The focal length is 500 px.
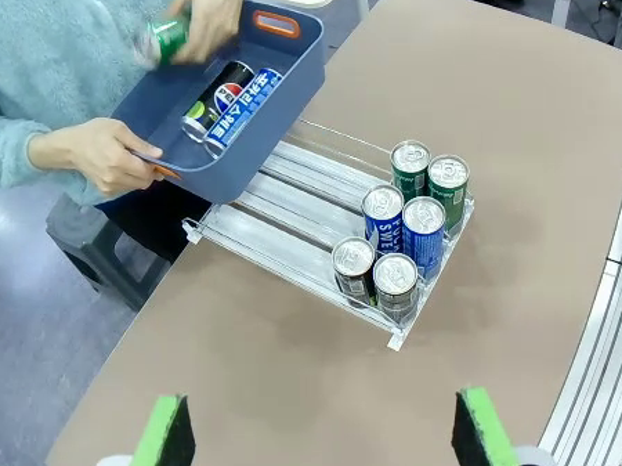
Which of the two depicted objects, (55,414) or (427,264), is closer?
(427,264)

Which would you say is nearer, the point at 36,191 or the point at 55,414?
the point at 55,414

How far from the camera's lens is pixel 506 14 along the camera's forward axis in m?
0.938

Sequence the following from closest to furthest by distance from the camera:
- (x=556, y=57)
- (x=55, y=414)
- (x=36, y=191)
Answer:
(x=556, y=57) < (x=55, y=414) < (x=36, y=191)

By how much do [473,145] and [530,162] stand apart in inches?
3.88

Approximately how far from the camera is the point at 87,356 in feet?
5.562

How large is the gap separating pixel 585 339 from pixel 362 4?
109.5 cm

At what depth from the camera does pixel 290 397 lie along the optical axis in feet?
2.091

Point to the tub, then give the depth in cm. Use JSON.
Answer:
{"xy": [228, 101], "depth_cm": 63.1}

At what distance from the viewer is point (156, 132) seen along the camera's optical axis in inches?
27.76

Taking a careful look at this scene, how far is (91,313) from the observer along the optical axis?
1.785m

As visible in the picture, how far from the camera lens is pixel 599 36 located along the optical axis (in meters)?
2.115

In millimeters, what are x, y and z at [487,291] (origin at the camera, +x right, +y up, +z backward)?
(246, -80, -662)

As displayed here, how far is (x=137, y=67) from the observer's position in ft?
2.266

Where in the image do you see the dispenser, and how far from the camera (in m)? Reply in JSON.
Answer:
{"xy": [281, 194], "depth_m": 0.797}

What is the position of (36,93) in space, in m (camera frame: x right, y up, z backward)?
(-0.391, 0.200, -0.616)

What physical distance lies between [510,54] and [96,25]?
74.1 cm

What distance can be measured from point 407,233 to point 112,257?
1219 millimetres

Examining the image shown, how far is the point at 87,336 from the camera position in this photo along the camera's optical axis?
68.27 inches
